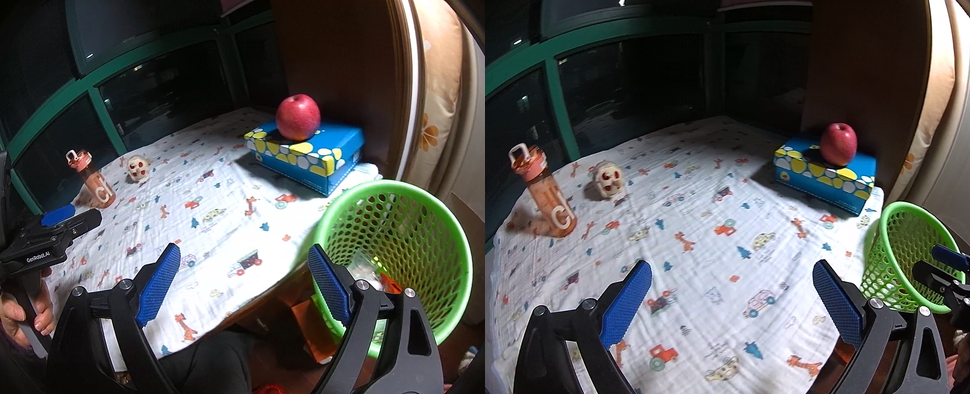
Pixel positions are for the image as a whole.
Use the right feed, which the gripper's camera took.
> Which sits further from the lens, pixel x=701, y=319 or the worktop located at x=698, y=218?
the worktop located at x=698, y=218
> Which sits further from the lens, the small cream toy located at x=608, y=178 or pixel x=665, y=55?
pixel x=665, y=55
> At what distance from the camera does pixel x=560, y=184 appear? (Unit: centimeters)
47 cm
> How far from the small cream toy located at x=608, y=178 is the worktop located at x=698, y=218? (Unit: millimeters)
239 mm
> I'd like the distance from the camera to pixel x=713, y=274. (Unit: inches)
12 in
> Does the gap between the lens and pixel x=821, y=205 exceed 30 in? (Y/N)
N
